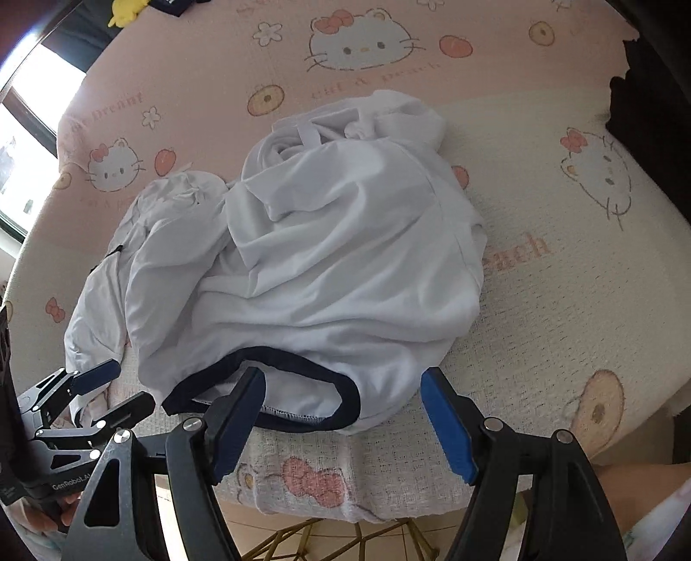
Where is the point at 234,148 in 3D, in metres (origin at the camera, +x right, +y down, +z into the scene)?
(-0.175, -0.239, 0.345)

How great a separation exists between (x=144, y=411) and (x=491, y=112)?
42.8 centimetres

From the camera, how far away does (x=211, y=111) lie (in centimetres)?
35.8

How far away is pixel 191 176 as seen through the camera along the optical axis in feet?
1.171

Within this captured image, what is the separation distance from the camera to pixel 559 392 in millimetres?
115

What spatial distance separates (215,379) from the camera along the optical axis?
183mm

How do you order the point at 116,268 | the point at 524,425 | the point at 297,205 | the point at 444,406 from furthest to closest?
the point at 116,268 → the point at 297,205 → the point at 524,425 → the point at 444,406

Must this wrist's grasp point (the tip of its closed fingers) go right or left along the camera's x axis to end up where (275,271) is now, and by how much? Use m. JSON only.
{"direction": "left", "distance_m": 0.050}

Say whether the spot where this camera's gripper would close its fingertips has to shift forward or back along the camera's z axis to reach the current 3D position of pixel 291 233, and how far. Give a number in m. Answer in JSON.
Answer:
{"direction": "forward", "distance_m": 0.042}

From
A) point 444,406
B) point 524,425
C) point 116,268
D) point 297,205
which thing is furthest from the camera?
point 116,268

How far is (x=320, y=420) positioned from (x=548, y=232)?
0.658ft

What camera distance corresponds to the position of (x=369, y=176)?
0.142m

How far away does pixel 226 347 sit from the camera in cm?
19.1

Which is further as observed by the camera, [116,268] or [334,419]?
[116,268]

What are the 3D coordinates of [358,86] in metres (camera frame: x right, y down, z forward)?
(0.018, -0.323, 0.308)

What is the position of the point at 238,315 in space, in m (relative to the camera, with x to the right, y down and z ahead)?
(-0.081, 0.010, 0.190)

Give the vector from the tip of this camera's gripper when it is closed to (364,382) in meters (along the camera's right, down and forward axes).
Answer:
(0.009, 0.008, 0.012)

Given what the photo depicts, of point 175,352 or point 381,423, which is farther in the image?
point 175,352

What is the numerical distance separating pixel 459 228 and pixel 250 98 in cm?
42.9

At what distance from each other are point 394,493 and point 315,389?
83 mm

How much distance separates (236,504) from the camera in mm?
156

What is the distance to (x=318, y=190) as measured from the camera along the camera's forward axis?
15.6 centimetres

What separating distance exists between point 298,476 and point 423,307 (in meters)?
0.133

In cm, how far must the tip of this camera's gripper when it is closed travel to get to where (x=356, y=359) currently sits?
2.0

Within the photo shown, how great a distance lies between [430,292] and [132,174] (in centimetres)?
67.2

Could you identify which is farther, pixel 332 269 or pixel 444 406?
pixel 332 269

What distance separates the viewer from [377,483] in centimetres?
13.2
